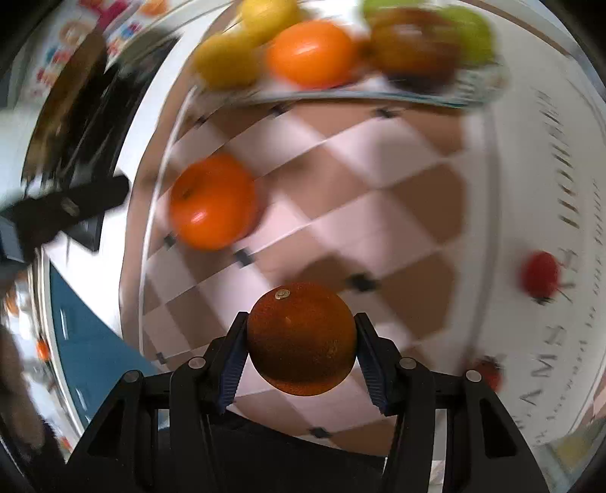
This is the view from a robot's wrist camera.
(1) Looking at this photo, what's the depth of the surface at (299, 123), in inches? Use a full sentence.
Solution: The surface at (299, 123) appears at a camera distance of 6.2 in.
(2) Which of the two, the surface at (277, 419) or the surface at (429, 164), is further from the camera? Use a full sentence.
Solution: From the camera's viewpoint, the farther of the surface at (277, 419) and the surface at (429, 164) is the surface at (277, 419).
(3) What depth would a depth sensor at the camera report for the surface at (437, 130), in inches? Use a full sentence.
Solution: Along the camera's viewing axis, the surface at (437, 130) is 5.0 in out.
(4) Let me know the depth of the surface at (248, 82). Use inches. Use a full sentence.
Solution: The surface at (248, 82) appears at a camera distance of 6.1 in.
